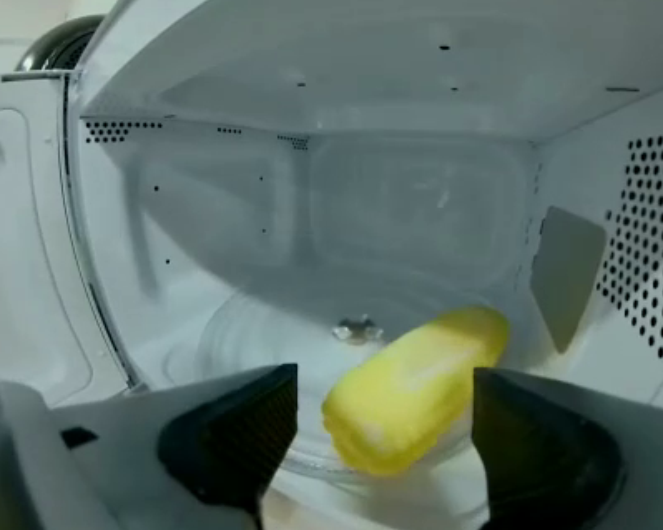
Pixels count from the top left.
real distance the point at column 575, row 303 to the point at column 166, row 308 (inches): 11
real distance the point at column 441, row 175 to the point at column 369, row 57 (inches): 6
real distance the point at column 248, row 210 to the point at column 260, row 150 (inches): 3
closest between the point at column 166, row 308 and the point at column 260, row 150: point at column 166, row 308
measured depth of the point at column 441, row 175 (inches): 9
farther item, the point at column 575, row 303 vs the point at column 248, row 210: point at column 248, row 210
